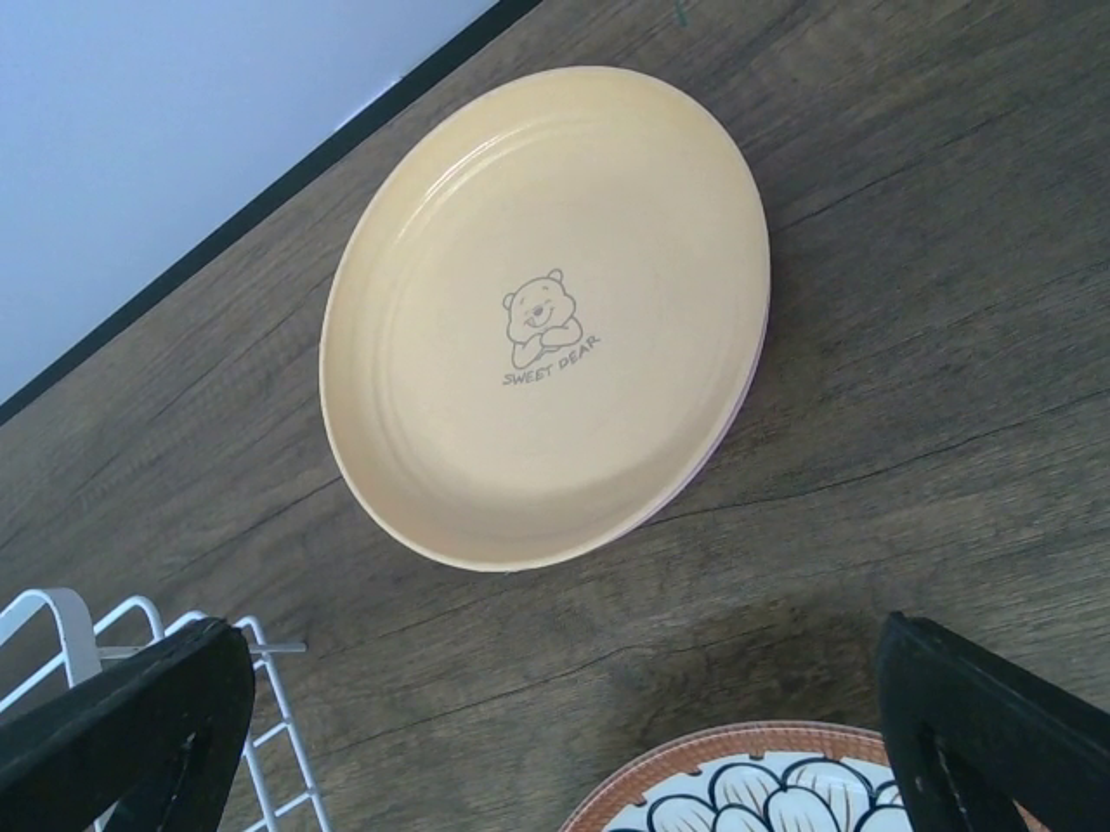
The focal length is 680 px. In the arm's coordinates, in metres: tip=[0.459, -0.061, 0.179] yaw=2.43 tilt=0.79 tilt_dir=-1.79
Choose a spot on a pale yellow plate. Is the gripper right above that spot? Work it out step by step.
Pale yellow plate: at (545, 321)
Spot straight below the gripper: (761, 613)
Gap right in the image ≈ -0.076 m
Gap up in the image ≈ 0.114 m
Image right, in the arm's axes = (cos(yaw), sin(yaw)) = (cos(2.43), sin(2.43)) = (-0.757, 0.653)
Image up, in the arm's axes = (-sin(yaw), cos(yaw)) = (-0.653, -0.757)
Move = gap right · image right + gap up · image up = -0.076 · (-0.757, 0.653) + 0.114 · (-0.653, -0.757) = (-0.017, -0.136) m
Target = tip + move = (0.459, -0.061) + (-0.017, -0.136) = (0.442, -0.197) m
Distance to move = √((-0.017)² + (-0.136)²) = 0.137 m
Lined up (within 0.02 m)? 0.137 ≥ 0.02, so no
